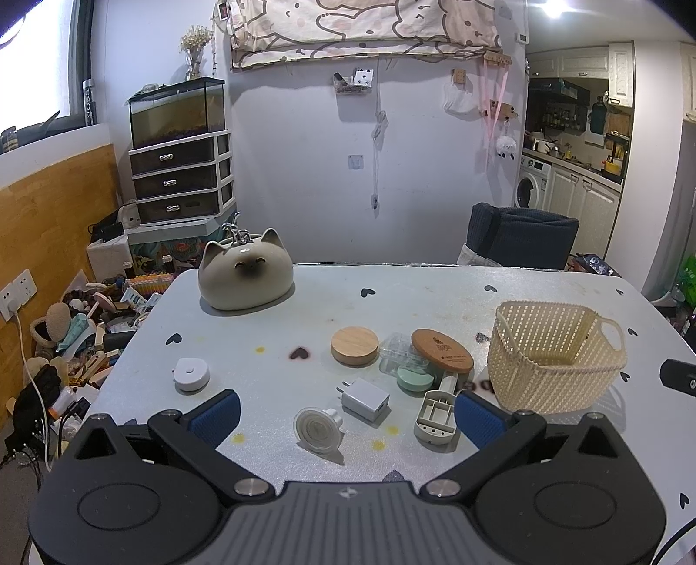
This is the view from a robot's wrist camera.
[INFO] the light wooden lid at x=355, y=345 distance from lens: 0.456 m
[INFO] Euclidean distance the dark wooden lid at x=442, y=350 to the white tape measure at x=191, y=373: 0.343 m
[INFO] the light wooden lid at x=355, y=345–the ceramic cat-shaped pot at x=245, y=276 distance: 0.218 m
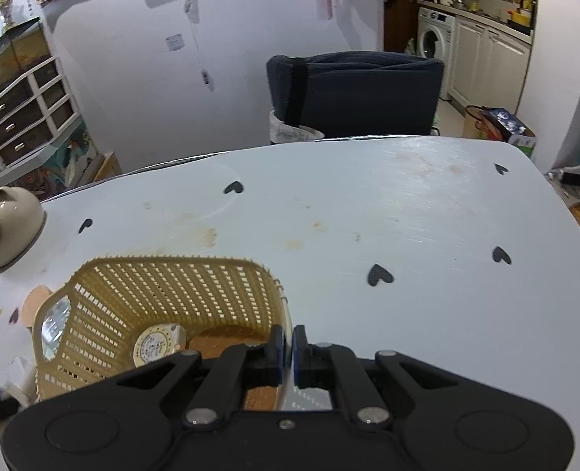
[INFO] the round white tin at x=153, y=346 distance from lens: 0.198 m
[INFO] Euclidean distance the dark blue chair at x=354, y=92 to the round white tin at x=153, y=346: 0.551 m
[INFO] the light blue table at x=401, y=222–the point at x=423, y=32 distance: 2.729 m
